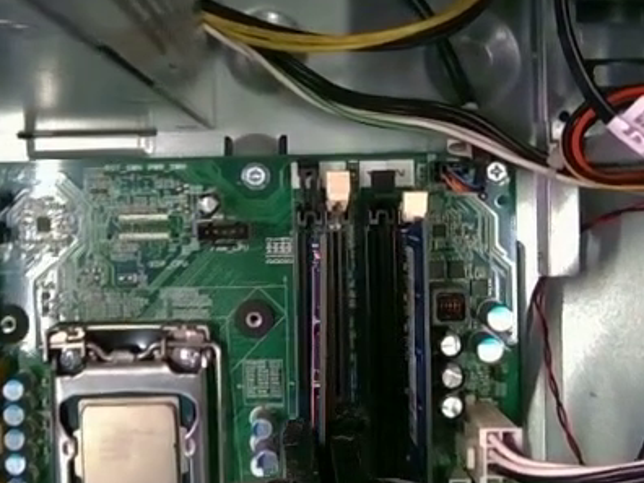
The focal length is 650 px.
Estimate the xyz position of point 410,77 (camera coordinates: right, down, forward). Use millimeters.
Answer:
(28, -52, 200)

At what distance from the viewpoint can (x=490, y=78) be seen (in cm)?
20.2

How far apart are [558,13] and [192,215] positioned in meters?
0.113

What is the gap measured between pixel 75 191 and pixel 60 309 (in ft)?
0.119

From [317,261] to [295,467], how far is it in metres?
0.068

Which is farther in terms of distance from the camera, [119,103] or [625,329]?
[625,329]

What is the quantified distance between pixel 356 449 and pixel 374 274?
6.3 centimetres

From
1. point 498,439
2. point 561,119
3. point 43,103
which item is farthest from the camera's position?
point 561,119

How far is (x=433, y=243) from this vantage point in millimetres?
196

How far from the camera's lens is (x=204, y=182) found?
0.632 feet

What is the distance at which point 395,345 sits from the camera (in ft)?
0.621

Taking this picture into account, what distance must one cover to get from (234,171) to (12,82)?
0.096 metres

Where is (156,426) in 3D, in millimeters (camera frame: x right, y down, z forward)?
(-49, 55, 192)

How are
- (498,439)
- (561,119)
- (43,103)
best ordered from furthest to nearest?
(561,119) > (498,439) > (43,103)

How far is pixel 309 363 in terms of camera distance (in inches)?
7.23

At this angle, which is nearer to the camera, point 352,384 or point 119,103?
point 119,103

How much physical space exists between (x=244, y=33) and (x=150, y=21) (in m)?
0.069

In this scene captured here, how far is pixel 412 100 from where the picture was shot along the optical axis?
195 mm

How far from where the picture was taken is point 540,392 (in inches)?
8.33

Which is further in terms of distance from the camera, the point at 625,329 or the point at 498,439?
the point at 625,329

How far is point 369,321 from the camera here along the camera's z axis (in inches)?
7.55

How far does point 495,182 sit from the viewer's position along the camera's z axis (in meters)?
0.196

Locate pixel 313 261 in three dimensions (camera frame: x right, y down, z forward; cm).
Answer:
(-0.3, 0.5, 18.6)
